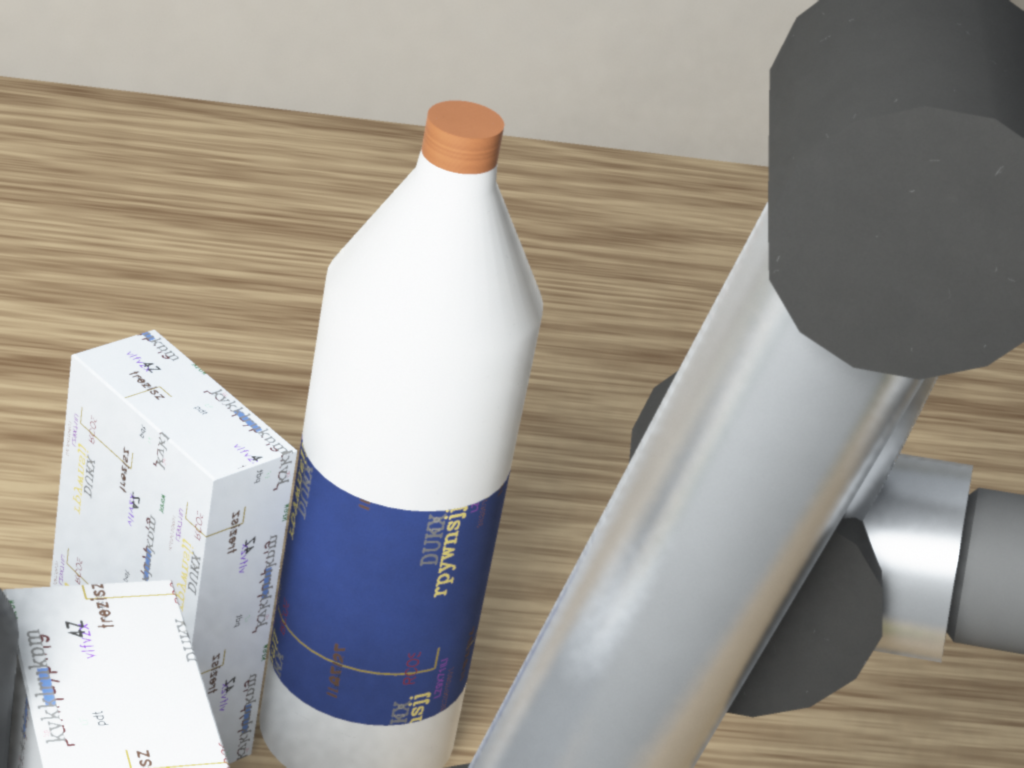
Which has the larger depth value, the spot at pixel x=13, y=292 or the spot at pixel x=173, y=546?
Answer:
spot at pixel x=13, y=292
Quick one: depth of the box at pixel x=177, y=508 in inches? Number only.
Answer:
42.7
Tell me the distance from the viewpoint to the spot at pixel x=629, y=230. [inches] Number only.
Answer:
63.7
Would you say the spot at pixel x=900, y=27 lies more than 70 inches from where the camera is?
Answer:
no
How far is the bottle at pixel x=403, y=464 from where the picture was taken in inches? Number only.
Answer:
42.1
Quick one: depth of the spot at pixel x=13, y=593 in inches? Number only.
Answer:
36.1
